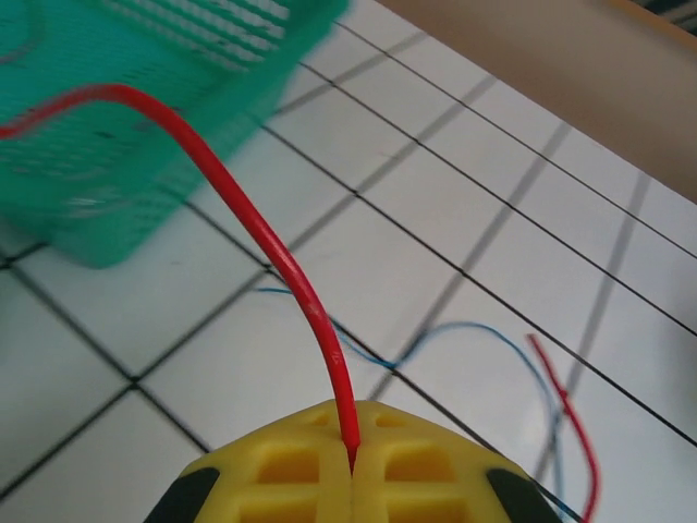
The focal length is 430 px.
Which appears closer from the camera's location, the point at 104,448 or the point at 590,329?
the point at 104,448

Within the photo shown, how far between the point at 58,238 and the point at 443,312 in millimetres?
229

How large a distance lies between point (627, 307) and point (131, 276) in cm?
36.2

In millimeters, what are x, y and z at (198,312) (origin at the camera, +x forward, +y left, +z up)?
(245, 84, -27)

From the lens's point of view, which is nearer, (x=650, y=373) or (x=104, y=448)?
(x=104, y=448)

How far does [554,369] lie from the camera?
0.288 m

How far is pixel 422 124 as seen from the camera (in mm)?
409

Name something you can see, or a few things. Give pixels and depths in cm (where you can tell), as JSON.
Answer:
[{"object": "teal basket", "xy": [132, 131], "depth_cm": 30.4}, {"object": "red cable", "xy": [273, 251]}]

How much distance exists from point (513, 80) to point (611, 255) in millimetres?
279

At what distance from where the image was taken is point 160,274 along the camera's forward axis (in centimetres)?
25.3

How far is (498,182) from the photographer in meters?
0.389

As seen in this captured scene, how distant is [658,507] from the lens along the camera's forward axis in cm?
25.1

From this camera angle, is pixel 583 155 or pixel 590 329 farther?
pixel 583 155

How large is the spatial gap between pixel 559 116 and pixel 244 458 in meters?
0.576

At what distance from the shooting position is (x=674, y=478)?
10.41 inches

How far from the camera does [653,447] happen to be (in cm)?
27.4

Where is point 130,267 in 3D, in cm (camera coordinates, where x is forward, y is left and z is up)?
(25.0, 12.6, -0.2)

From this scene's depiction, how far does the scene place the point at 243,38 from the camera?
1.110 feet
